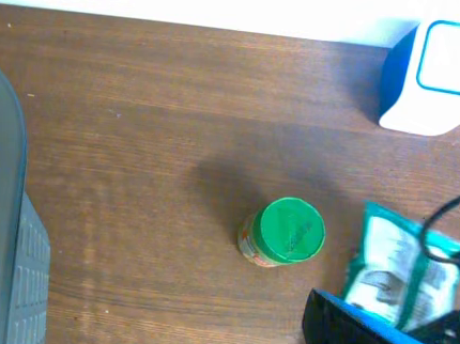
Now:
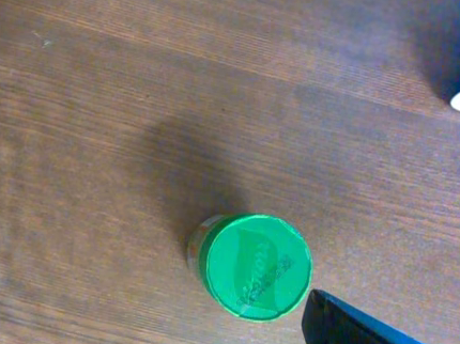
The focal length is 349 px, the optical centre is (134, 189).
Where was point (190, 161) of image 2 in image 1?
[225, 179]
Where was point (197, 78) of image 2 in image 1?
[219, 127]
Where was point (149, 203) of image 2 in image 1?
[203, 209]
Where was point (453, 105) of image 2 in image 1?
[381, 124]
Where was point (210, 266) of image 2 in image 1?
[263, 231]
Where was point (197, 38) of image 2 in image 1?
[214, 103]
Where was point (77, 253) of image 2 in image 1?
[161, 250]
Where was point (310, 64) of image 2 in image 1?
[288, 110]
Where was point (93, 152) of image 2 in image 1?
[160, 181]
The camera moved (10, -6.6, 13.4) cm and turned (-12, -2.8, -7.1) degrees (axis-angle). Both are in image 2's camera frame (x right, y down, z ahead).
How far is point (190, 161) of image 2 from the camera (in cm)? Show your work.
In image 1: (225, 179)
Lens distortion: small
With the camera's turn undone = (225, 179) rotated by (12, 2.8, 7.1) degrees = (251, 117)
Shift in x = 251 − 190 = 61 px
Pixels from centre = 251 − 134 = 117 px
Depth = (focal length × move right − pixels from centre × move ahead) ÷ shift = (349 × 10 − 117 × 13.4) ÷ 61 = (3490 − 1567.8) ÷ 61 = 1922.2 ÷ 61 = 31.5 cm
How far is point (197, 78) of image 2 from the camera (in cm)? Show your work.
In image 1: (219, 127)
Lens distortion: small
With the camera's turn undone = (219, 127) rotated by (12, 2.8, 7.1) degrees = (255, 59)
Shift in x = 255 − 197 = 58 px
Pixels from centre = 255 − 134 = 121 px
Depth = (focal length × move right − pixels from centre × move ahead) ÷ shift = (349 × 10 − 121 × 13.4) ÷ 58 = (3490 − 1621.4) ÷ 58 = 1868.6 ÷ 58 = 32.2 cm
